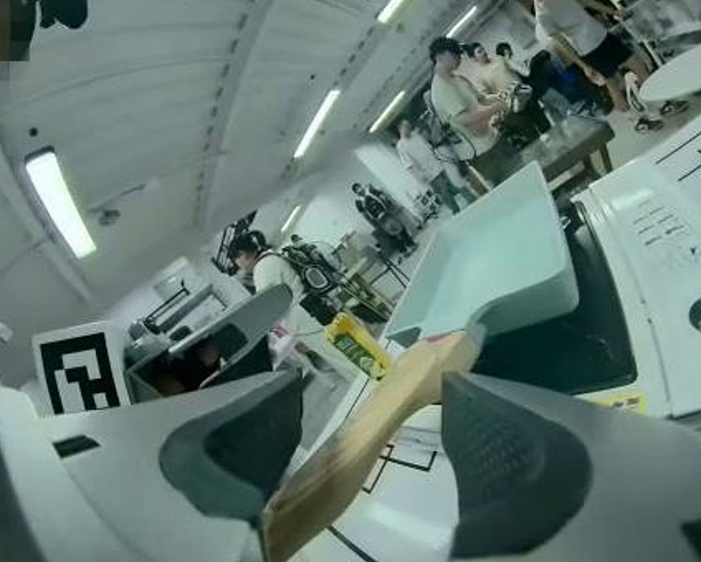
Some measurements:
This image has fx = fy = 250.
From where this photo was taken, how far away is the surface at (276,55)? Report lengths in feet. Leave out the unit.
=> 6.5
Quick one: depth of the surface at (283,133)? Report lengths in feet. Leave out the unit.
=> 11.6
I need the actual distance from the surface at (283,157) to the surface at (283,133), not the on-screen one. Report lengths in feet. Leave out the unit.
=> 2.6
How far off is the surface at (204,141) from whoever took this picture? Report lengths in feet. Leave out the unit.
=> 7.8
How far is the surface at (207,232) from where the picture was taken? Report lengths in feet. Leave out the unit.
=> 12.3
